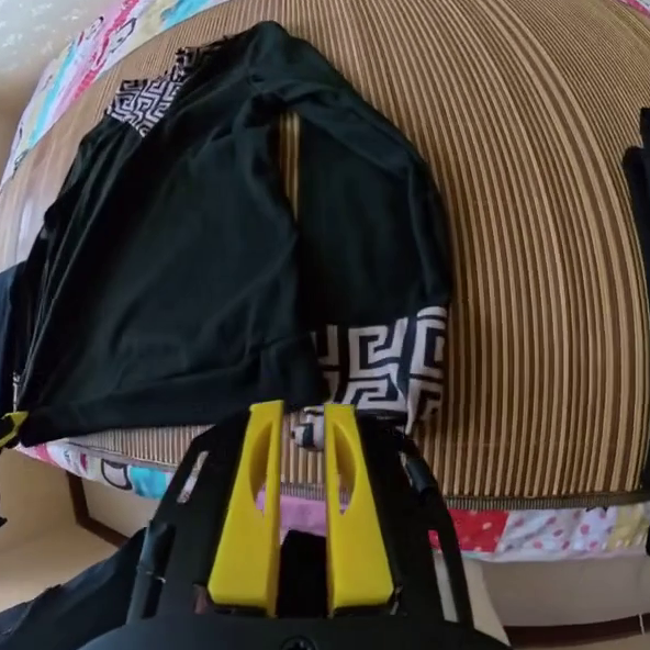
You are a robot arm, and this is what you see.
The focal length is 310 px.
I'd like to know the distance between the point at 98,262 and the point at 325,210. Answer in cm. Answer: 27.6 cm.
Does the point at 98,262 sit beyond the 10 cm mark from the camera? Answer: Yes.
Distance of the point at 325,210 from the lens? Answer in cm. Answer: 23.5 cm.
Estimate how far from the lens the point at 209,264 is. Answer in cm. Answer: 26.1 cm.
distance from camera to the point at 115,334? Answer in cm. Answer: 28.7 cm.
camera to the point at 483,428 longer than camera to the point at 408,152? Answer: No.
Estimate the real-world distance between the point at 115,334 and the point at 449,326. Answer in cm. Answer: 31.6 cm.
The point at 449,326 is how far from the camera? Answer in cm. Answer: 20.0 cm.
